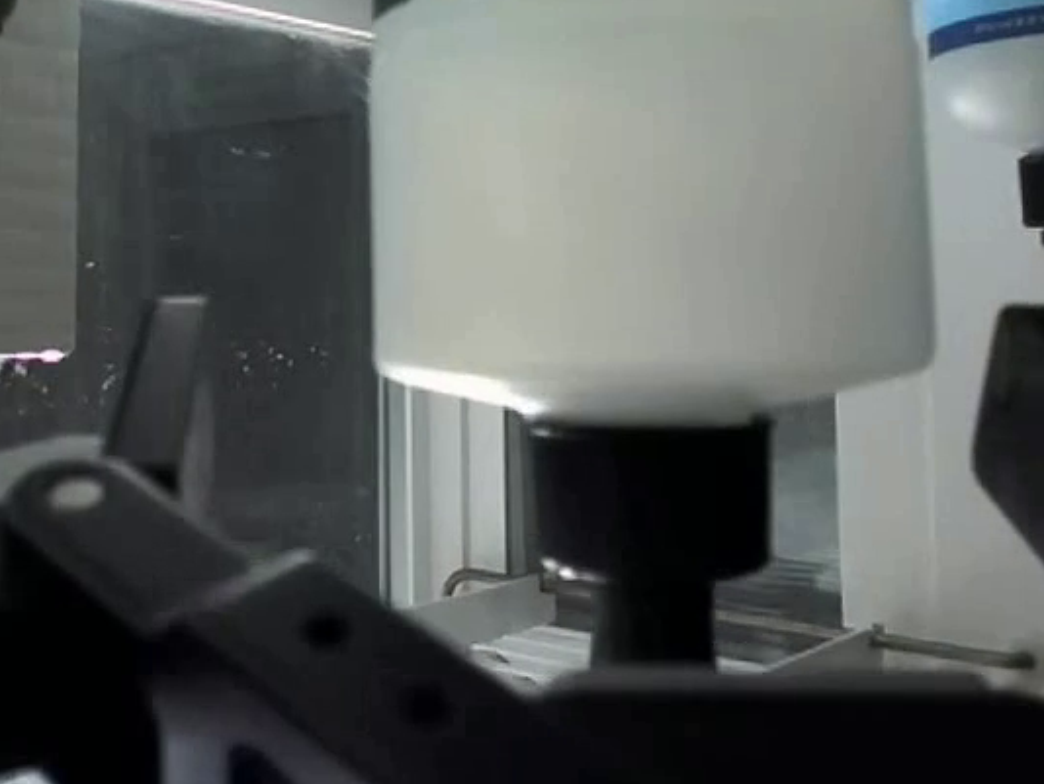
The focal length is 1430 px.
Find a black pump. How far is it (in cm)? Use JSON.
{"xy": [650, 495], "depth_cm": 15.5}
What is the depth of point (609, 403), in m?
0.153
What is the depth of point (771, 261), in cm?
14.7
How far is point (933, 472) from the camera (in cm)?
60.5
